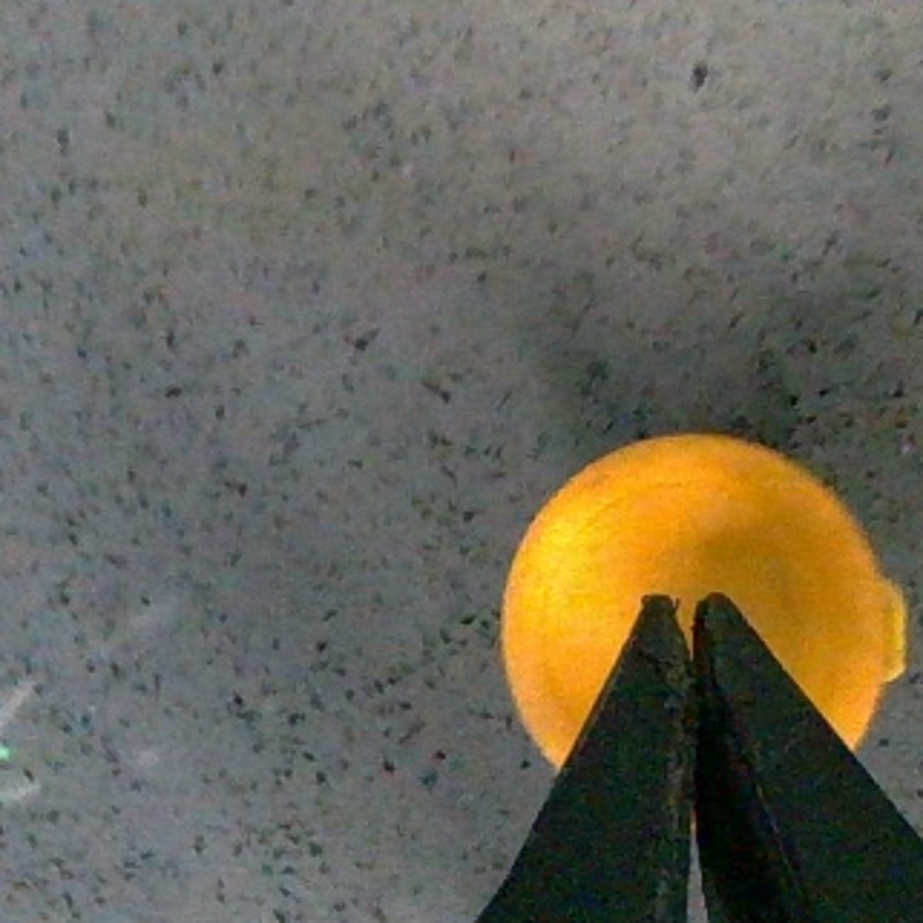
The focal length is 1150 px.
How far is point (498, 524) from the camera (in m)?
0.185
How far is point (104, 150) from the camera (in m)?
0.206
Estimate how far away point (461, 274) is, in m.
0.194
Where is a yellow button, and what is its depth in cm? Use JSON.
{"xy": [688, 519], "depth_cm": 11.1}
